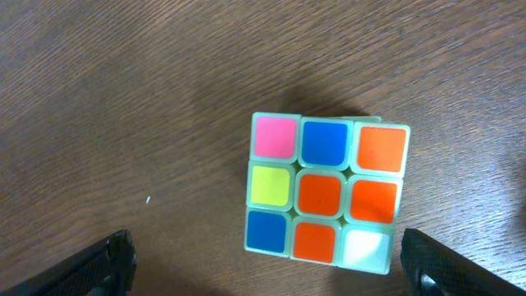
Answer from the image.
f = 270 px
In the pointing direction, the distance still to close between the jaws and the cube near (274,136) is 22mm.
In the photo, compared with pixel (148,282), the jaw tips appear higher.
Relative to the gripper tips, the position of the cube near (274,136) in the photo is higher.
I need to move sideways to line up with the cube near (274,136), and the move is 5mm to the right.
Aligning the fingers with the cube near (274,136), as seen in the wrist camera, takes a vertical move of 33mm up.
